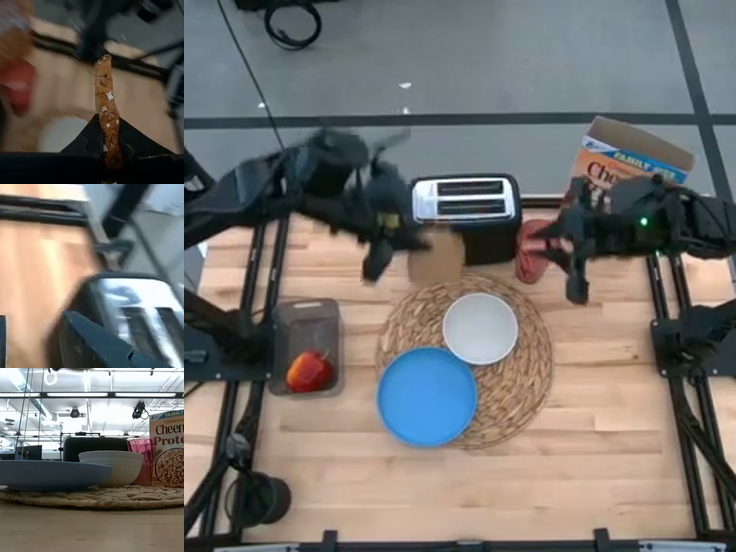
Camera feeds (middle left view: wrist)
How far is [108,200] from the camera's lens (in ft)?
8.48

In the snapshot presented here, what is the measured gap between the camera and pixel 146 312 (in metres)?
0.41

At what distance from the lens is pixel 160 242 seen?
2.51 meters

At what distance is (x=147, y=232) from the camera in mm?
2538

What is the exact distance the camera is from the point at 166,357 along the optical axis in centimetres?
37.6

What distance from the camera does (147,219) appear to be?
8.753 feet

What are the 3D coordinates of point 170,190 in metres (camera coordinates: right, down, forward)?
(0.579, -0.661, 2.670)

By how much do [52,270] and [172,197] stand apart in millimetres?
2231

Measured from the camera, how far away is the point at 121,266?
2.436 feet

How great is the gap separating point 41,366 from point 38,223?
14.36 inches

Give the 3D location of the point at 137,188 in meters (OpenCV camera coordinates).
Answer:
(0.211, -0.431, 1.663)

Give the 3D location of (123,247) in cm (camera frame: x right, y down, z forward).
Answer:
(6.3, -6.3, 72.9)

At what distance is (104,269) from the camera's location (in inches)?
28.10

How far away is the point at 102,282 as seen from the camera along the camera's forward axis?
421 millimetres

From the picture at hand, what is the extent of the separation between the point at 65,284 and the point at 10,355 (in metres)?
0.21

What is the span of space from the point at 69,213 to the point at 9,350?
0.41m
